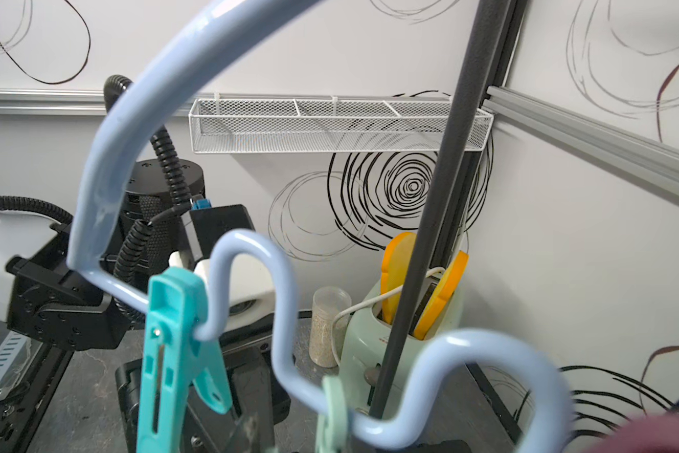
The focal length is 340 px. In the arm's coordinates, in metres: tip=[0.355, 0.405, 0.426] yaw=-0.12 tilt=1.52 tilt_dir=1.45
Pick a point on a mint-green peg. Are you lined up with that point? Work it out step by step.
Mint-green peg: pixel (330, 417)
Where the gripper would land if lowered straight down: (299, 425)
Error right in the picture ≈ 0.007 m
Error up in the picture ≈ -0.007 m (measured parallel to the ground, though from here the point appears above the landing spot)
Picture right, in the arm's axes = (cos(yaw), sin(yaw)) = (cos(-0.12), sin(-0.12)) = (0.993, -0.120)
Picture up, in the arm's axes = (-sin(yaw), cos(yaw)) = (0.120, 0.993)
Move = error right · picture right + error up · picture up = 0.007 · (0.993, -0.120) + (-0.007) · (0.120, 0.993) = (0.006, -0.008) m
Goal = tip + move = (0.355, 0.405) + (0.006, -0.008) = (0.361, 0.397) m
Length of the move = √(0.006² + (-0.008)²) = 0.010 m
Lined up (within 0.02 m)? 0.010 < 0.02, so yes
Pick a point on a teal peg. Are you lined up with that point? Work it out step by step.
Teal peg: pixel (167, 364)
Where the gripper would land if lowered straight down: (299, 425)
Error right in the picture ≈ -0.035 m
Error up in the picture ≈ 0.003 m
Picture right, in the arm's axes = (cos(yaw), sin(yaw)) = (cos(-0.12), sin(-0.12)) = (0.993, -0.120)
Picture up, in the arm's axes = (-sin(yaw), cos(yaw)) = (0.120, 0.993)
Move = error right · picture right + error up · picture up = -0.035 · (0.993, -0.120) + 0.003 · (0.120, 0.993) = (-0.034, 0.007) m
Goal = tip + move = (0.355, 0.405) + (-0.034, 0.007) = (0.321, 0.412) m
Length of the move = √((-0.034)² + 0.007²) = 0.035 m
Lined up (within 0.02 m)? 0.035 ≥ 0.02, so no
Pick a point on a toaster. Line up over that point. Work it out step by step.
Toaster: pixel (367, 342)
Where the gripper would land if lowered straight down: (299, 425)
Error right in the picture ≈ 0.101 m
Error up in the picture ≈ 0.267 m
Picture right, in the arm's axes = (cos(yaw), sin(yaw)) = (cos(-0.12), sin(-0.12)) = (0.993, -0.120)
Picture up, in the arm's axes = (-sin(yaw), cos(yaw)) = (0.120, 0.993)
Move = error right · picture right + error up · picture up = 0.101 · (0.993, -0.120) + 0.267 · (0.120, 0.993) = (0.132, 0.253) m
Goal = tip + move = (0.355, 0.405) + (0.132, 0.253) = (0.487, 0.658) m
Length of the move = √(0.132² + 0.253²) = 0.285 m
Lined up before the move (within 0.02 m)? 0.285 ≥ 0.02, so no
